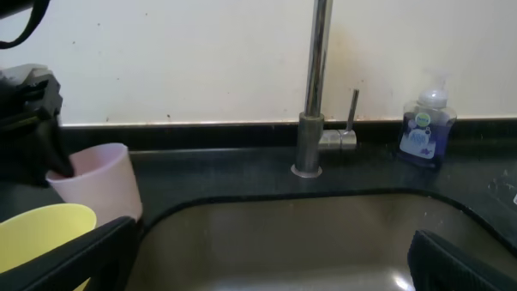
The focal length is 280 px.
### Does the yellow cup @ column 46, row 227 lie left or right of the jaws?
Left, judging by the image.

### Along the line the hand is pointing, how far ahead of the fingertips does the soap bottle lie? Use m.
Roughly 0.350 m.

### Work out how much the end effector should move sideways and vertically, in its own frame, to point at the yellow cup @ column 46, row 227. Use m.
It's 0.194 m to the left and 0.100 m down.

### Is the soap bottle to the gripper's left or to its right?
Confirmed: right.

